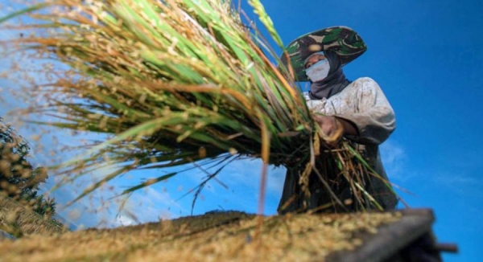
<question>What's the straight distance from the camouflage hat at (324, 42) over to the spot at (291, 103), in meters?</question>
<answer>1.146 meters</answer>
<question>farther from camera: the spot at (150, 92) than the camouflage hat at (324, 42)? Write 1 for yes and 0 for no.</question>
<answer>0</answer>
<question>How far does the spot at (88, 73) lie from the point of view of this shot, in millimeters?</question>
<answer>1367 millimeters</answer>
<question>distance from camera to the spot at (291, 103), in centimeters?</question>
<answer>155.3 centimeters</answer>
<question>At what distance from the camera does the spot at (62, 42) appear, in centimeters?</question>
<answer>137.0 centimeters</answer>
